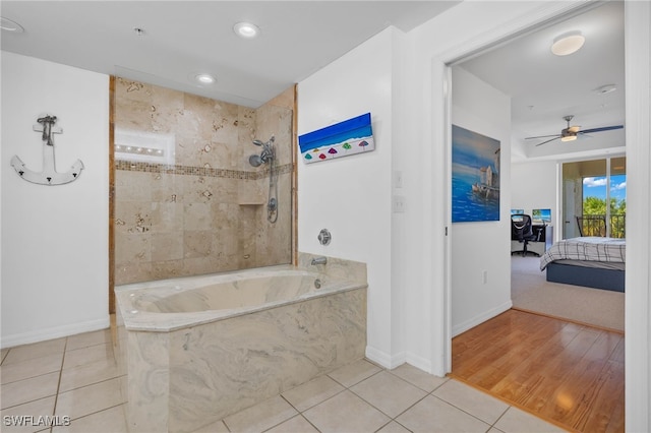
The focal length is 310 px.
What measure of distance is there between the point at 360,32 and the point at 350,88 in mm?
385

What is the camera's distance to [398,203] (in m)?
2.12

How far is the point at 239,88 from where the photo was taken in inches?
121

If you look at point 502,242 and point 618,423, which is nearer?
point 618,423

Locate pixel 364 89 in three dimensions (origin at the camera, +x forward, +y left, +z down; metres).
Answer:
(2.27, -0.29, -0.93)

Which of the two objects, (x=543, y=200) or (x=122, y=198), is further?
(x=543, y=200)

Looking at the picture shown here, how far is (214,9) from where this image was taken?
6.29ft

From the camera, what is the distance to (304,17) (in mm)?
2002

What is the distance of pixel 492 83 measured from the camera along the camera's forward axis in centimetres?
306

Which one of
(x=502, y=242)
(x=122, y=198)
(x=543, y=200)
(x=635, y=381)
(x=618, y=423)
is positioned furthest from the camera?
(x=543, y=200)

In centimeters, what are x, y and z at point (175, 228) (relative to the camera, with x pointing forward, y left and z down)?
(283, 137, 11)

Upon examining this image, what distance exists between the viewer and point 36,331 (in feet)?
8.27

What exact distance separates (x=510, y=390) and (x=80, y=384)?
258 cm

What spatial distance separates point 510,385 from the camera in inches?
74.2

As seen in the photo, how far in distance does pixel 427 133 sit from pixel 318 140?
868mm

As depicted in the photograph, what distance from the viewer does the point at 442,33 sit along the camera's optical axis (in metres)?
1.99

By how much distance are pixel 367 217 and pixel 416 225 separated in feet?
1.13

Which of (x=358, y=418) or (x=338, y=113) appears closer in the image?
(x=358, y=418)

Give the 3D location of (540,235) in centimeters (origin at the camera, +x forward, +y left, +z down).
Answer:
(688, -478, 42)

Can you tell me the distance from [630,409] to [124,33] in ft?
11.4

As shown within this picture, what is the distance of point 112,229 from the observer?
2.81 meters

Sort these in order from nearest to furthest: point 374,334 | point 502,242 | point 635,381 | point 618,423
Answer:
point 635,381 → point 618,423 → point 374,334 → point 502,242

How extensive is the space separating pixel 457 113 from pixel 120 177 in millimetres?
2944
